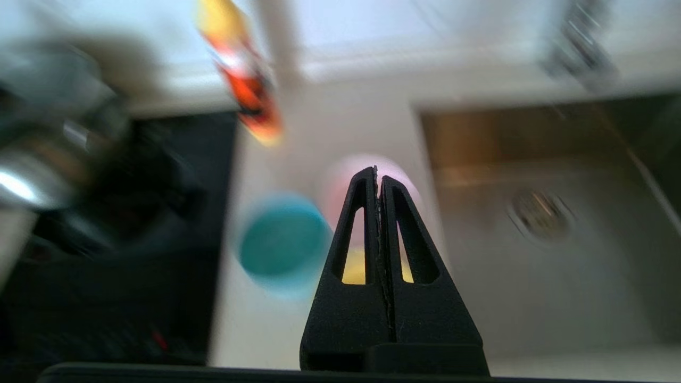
How far into the scene is the blue bowl at column 282, row 242, counting from the camera? A rough figure will do. Answer in a sentence.
I'd say 45 cm.
Which one's nearer, the spot at column 478, row 189 or the spot at column 251, row 158? Answer in a sentence.
The spot at column 251, row 158 is closest.
Determine whether the spot at column 545, row 345 is positioned at a distance of less than 20 cm from the camera. (Y/N)
N
Camera-to-spot at column 493, row 223 range? A rough figure will do. Answer in a sentence.
Its depth is about 67 cm.
Report the depth value at the spot at column 637, row 267. A rough figure will do. Answer in a sentence.
The camera is 60 cm from the spot at column 637, row 267.
Does the spot at column 308, row 49 sit beyond the 110 cm mark from the camera? (Y/N)
N
